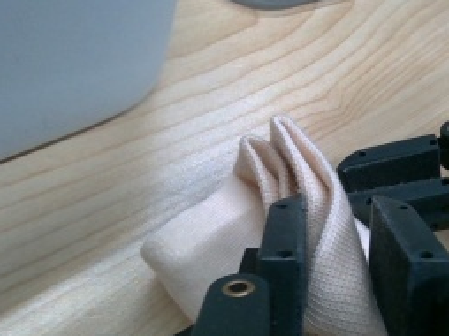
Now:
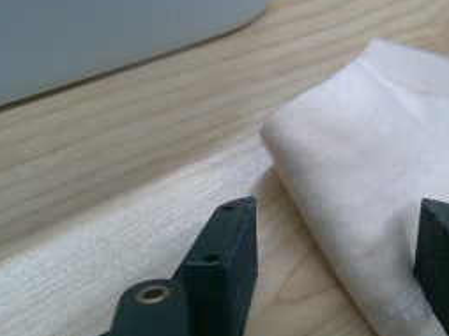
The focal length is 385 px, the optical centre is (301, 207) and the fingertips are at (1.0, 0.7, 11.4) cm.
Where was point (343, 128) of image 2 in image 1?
[226, 241]
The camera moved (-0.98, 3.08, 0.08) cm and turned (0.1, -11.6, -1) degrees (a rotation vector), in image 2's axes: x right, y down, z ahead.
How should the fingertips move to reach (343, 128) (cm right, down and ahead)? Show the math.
In image 1: (226, 241)
Lens distortion: small
With the camera's turn undone = (226, 241) rotated by (-0.1, 11.6, 1) degrees = (304, 240)
Parallax in y = 240 - 128 = 112 px
Pixels from centre = 240 - 207 = 33 px
Depth = (focal length * move down - pixels from centre * move ahead) / parallax = (385 * 3.08 - 33 * 0.08) / 112 = (1185.8 - 2.64) / 112 = 1183.16 / 112 = 10.6 cm
Right of the camera = (x - centre x) * depth / focal length = (343 - 301) * 10.6 / 385 = 1.2 cm
Down from the camera = (y - centre y) * depth / focal length = (128 - 207) * 10.6 / 385 = -2.2 cm
From the fingertips = (right, down, depth) - fingertips = (1.2, -2.2, 10.6) - (1.0, 0.7, 11.4) = (0.2, -2.9, -0.8) cm
Between the fingers? no
